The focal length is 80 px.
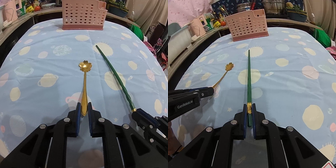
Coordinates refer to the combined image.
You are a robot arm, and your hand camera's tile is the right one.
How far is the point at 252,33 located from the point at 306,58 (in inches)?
10.54

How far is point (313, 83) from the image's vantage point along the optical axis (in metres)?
0.136

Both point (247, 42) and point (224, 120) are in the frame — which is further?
point (247, 42)

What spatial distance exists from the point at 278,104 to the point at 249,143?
81 mm

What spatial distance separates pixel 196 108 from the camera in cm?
15.7

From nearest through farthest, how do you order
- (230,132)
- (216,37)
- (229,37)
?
(230,132) → (229,37) → (216,37)

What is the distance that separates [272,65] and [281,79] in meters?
0.049

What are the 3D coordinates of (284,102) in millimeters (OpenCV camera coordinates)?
(57, 33, 129)

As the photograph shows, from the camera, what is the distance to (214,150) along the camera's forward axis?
0.158 ft

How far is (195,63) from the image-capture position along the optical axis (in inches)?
12.57

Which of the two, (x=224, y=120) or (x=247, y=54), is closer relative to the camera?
(x=224, y=120)

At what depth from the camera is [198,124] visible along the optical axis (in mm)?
130

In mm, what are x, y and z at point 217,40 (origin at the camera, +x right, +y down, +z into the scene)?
(-249, -317, 482)

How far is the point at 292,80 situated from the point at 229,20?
0.366m

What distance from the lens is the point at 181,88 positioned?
0.225 m

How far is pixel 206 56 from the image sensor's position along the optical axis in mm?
332

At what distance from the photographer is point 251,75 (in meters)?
0.184
